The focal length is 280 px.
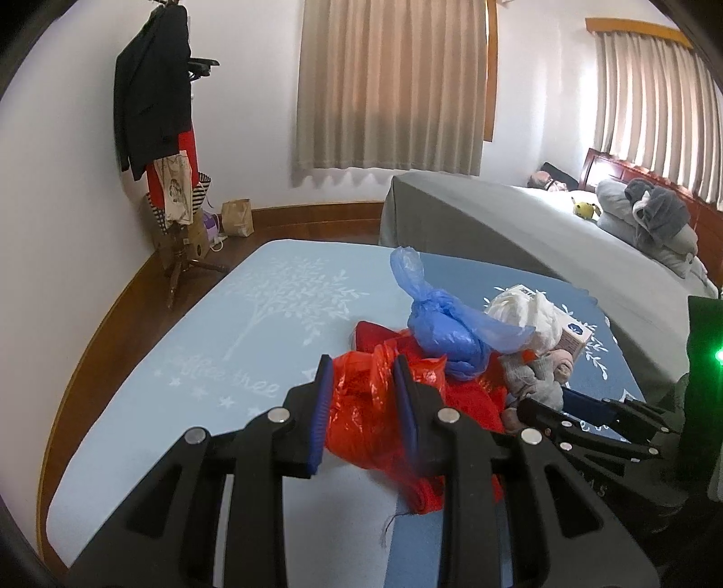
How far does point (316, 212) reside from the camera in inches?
81.16

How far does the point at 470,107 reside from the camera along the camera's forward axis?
5.839ft

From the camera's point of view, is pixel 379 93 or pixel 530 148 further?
pixel 530 148

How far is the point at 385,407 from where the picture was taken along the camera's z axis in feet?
0.362

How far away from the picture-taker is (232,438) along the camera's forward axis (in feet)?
0.226

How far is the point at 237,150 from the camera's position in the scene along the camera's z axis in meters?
1.631

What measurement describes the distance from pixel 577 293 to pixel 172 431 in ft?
1.889

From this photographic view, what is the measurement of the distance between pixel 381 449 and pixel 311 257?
35.8 cm

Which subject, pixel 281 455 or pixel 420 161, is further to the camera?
pixel 420 161

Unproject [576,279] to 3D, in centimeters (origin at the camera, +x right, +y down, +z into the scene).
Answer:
(55.5, -4.7, 57.3)

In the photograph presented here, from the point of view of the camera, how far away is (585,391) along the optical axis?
210 millimetres

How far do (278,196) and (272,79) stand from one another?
91.1cm

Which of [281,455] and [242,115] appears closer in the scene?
[281,455]

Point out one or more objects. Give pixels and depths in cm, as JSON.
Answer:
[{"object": "coat rack", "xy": [178, 260], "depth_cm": 119.6}, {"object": "grey bed", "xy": [520, 226], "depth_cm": 83.2}, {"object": "crumpled red plastic bag", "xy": [362, 407], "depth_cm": 11.4}, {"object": "paper bag", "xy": [237, 217], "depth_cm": 179.8}]

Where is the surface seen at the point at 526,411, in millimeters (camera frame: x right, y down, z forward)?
(110, 78, 154)

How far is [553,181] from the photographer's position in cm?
213.1

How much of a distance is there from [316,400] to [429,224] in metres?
1.273

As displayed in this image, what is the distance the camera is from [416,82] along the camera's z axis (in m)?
1.597
